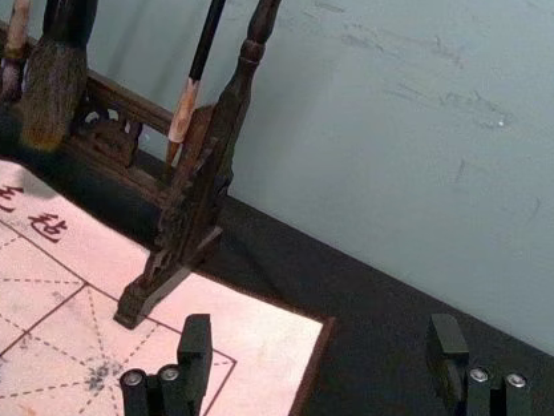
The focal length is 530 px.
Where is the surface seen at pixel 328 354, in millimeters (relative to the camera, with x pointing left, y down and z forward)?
(-33, 91, 335)

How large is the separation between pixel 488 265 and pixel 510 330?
6.2cm

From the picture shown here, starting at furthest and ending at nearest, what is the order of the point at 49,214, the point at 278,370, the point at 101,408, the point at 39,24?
the point at 39,24 → the point at 49,214 → the point at 278,370 → the point at 101,408

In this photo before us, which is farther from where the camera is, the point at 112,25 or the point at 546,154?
the point at 112,25

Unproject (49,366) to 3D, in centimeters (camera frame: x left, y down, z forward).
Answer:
(11.2, 7.8, 26.8)

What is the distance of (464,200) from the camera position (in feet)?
1.30

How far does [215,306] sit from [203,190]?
0.273 ft

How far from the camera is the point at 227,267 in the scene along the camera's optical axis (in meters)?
0.37

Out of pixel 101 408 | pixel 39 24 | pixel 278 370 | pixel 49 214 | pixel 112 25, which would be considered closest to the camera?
pixel 101 408

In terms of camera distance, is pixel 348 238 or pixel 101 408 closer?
pixel 101 408

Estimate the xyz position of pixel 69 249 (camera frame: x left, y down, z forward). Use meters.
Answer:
(0.129, 0.025, 0.334)

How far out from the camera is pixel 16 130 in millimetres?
421

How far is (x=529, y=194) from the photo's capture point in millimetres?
380

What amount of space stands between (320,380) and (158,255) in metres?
0.12

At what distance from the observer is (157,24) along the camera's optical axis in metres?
0.42

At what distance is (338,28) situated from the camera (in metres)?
0.37

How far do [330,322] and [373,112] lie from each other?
15.8cm

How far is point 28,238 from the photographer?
0.33m

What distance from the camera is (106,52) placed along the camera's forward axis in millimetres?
441

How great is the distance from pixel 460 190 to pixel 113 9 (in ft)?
1.03

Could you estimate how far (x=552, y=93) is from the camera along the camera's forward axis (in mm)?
347

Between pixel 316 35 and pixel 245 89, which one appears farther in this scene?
pixel 316 35

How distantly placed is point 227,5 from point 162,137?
0.12 metres
